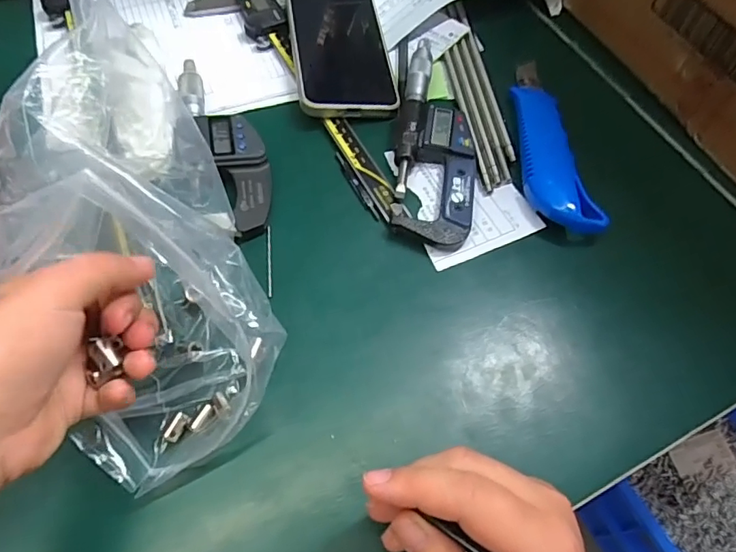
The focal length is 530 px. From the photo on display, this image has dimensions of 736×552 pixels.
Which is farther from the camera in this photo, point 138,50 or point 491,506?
point 138,50

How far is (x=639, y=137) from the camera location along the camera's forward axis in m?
0.393

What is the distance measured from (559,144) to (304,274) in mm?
194

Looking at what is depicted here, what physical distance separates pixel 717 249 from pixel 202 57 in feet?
1.291

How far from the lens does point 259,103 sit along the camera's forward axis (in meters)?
0.395

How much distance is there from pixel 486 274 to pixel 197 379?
185 millimetres

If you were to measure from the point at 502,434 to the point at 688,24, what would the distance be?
306 millimetres

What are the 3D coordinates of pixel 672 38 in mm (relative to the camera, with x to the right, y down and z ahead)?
(217, -169, 375)

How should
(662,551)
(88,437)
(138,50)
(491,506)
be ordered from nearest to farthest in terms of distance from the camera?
(491,506) < (88,437) < (138,50) < (662,551)

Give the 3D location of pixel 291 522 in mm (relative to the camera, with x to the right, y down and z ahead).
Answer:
(-38, 123, 264)

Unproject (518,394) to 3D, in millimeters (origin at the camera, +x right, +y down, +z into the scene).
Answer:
(84, 66, 293)

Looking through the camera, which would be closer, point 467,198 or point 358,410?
point 358,410

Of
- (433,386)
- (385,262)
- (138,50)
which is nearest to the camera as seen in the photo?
(433,386)

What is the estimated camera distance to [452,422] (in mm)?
284

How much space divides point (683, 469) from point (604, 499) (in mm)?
132

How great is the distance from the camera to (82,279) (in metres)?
0.214

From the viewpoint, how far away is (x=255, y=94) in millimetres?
399

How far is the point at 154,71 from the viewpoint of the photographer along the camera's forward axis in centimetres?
38.6

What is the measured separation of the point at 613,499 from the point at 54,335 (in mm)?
886

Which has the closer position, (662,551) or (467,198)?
(467,198)

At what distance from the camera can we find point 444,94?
0.403 m

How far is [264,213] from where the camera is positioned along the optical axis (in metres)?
0.339

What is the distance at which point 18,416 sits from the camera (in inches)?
7.56
